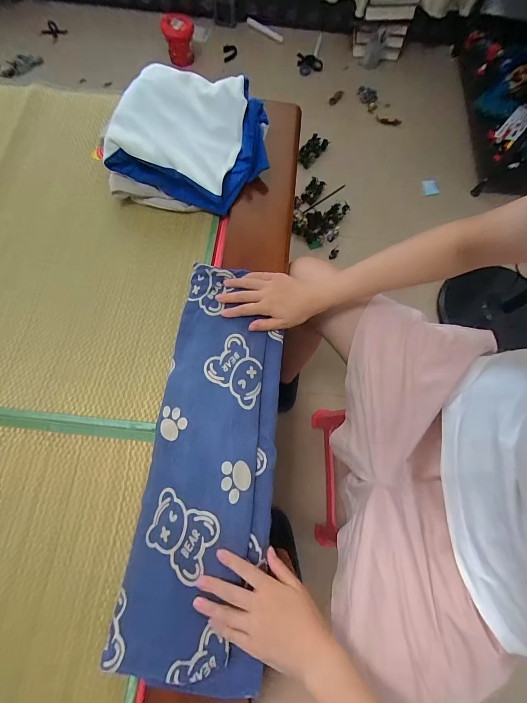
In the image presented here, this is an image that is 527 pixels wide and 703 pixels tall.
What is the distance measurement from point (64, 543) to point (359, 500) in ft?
1.359

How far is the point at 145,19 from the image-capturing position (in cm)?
125.4

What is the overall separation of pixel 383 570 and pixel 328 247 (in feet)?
3.240

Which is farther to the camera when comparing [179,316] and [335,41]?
[335,41]

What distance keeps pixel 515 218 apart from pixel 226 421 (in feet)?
1.343

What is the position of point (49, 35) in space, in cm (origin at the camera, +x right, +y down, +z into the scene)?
(-91.6, -135.7, 135.2)

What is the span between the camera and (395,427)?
16.94 inches

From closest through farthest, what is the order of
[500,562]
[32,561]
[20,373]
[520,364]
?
[500,562], [520,364], [32,561], [20,373]

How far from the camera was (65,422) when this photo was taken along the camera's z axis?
0.488 metres

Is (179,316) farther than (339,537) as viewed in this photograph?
Yes

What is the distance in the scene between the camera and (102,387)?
20.24 inches

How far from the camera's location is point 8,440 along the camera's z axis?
481mm

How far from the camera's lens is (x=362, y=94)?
1.315 meters

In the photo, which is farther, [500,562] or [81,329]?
[81,329]

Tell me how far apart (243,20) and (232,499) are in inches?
74.86

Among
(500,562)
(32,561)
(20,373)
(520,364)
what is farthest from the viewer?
(20,373)

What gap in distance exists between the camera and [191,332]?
50.7 centimetres

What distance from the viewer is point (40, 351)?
0.531 m

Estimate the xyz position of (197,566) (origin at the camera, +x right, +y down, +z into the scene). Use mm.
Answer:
(-84, 271, 397)

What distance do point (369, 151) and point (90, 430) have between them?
1.432 meters

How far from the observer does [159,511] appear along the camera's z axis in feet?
1.385

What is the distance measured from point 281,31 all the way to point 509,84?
37.91 inches

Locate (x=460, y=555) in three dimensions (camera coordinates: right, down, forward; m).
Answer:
(0.221, 0.228, 0.353)
